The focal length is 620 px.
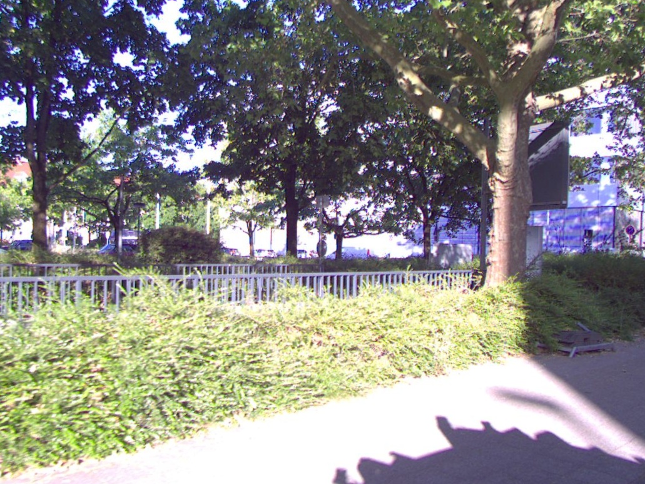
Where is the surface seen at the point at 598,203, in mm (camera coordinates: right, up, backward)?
(20998, 2828, -52008)

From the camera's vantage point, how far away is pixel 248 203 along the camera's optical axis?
147ft

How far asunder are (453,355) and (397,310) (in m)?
0.81

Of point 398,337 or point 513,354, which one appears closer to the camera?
point 398,337

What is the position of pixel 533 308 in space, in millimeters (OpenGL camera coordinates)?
(2890, -903, -9183)

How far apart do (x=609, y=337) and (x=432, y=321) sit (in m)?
4.60

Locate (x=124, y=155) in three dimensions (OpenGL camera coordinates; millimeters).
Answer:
(-8526, 3603, -25926)

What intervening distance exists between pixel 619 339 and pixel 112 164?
67.2 feet

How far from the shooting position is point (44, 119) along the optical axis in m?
15.2

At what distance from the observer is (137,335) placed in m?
4.62

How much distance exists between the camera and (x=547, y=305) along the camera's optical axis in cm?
948

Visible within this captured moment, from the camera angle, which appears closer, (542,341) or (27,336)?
(27,336)

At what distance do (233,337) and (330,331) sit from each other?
144 cm

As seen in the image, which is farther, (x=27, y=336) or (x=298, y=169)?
(x=298, y=169)

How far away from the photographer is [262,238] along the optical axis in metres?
68.2

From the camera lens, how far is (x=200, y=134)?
22.6 meters

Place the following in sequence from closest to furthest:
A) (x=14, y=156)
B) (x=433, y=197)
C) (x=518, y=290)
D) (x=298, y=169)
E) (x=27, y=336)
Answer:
(x=27, y=336)
(x=518, y=290)
(x=14, y=156)
(x=298, y=169)
(x=433, y=197)

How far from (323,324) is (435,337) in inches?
63.7

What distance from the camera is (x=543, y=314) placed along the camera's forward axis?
29.4ft

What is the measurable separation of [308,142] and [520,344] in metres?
12.9

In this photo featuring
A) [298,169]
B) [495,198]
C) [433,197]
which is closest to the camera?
[495,198]

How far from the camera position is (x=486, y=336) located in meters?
8.08

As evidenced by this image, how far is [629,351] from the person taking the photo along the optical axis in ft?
30.3
